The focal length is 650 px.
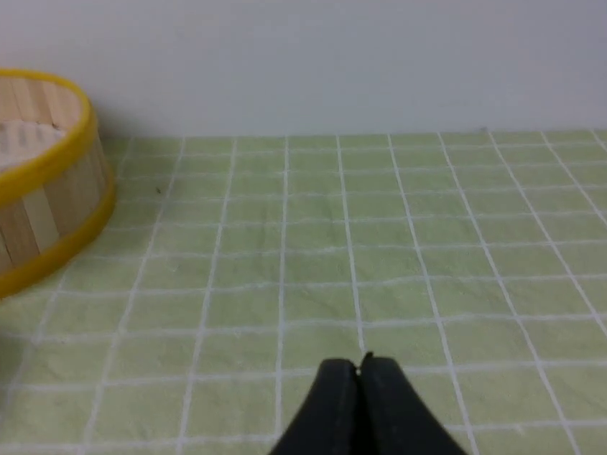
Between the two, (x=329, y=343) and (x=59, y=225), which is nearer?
(x=329, y=343)

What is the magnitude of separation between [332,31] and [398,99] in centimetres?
8.8

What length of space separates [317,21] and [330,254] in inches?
8.89

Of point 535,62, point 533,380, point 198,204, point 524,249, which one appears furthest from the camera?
point 535,62

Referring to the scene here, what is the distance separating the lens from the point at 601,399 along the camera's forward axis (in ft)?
1.072

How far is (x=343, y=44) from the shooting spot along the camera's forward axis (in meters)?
0.577

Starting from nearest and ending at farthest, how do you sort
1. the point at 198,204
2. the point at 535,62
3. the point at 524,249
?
the point at 524,249 < the point at 198,204 < the point at 535,62

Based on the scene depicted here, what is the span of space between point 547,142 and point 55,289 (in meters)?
0.437

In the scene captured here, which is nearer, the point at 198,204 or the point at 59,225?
the point at 59,225

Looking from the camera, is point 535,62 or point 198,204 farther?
point 535,62

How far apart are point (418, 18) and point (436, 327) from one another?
0.301 m

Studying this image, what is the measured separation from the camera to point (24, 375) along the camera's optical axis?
0.370 meters

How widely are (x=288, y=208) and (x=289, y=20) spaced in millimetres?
171

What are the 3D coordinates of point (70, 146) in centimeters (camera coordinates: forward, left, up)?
(45.8, 15.9, 5.6)

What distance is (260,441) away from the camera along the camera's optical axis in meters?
0.318

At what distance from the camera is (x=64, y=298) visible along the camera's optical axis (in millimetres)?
428

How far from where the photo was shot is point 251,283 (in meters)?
0.432

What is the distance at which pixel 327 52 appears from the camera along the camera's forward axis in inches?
22.92

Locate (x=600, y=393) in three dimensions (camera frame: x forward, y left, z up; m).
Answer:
(0.331, -0.154, -0.086)

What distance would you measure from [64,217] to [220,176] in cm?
15.0

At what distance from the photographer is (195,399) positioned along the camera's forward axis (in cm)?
34.5

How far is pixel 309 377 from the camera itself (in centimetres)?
35.3

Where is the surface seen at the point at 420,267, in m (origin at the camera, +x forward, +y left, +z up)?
(0.436, -0.079, -0.027)
